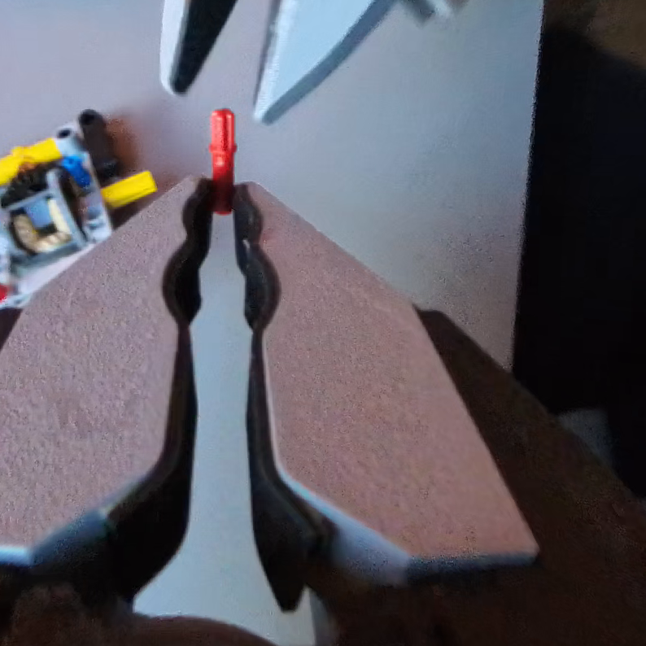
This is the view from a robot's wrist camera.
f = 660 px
Relative to the camera, the red pin at (221, 154) sits at a depth of 5.0 in.
From the lens, point (213, 333) is about 7.6 in away.
As the crow flies, the red pin at (221, 154) to point (452, 457) is 3.1 in.
